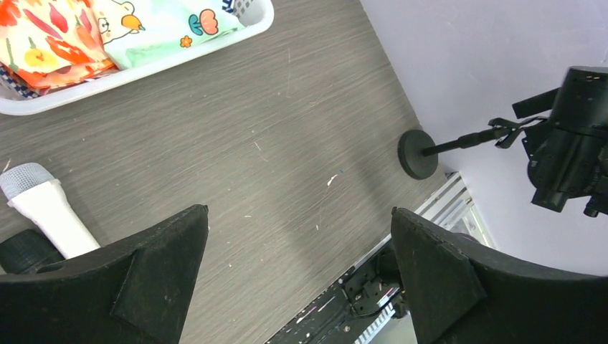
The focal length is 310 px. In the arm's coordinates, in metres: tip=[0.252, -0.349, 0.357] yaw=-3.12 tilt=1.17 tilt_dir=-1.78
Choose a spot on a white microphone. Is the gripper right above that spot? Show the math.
White microphone: pixel (32, 190)
Going straight down, the gripper lands at: (187, 236)
Gap right in the image ≈ -0.168 m
Gap up in the image ≈ 0.043 m
Image right, in the arm's axes = (cos(yaw), sin(yaw)) = (cos(-3.12), sin(-3.12)) = (-1.000, -0.022)
Image up, in the arm's axes = (-sin(yaw), cos(yaw)) = (0.022, -1.000)
Move = gap right · image right + gap up · image up = -0.168 · (-1.000, -0.022) + 0.043 · (0.022, -1.000) = (0.169, -0.039) m
Target = tip + move = (0.252, -0.349) + (0.169, -0.039) = (0.421, -0.388) m
Distance to move = √(0.169² + (-0.039)²) = 0.173 m
Lined up (within 0.02 m)? 0.173 ≥ 0.02, so no
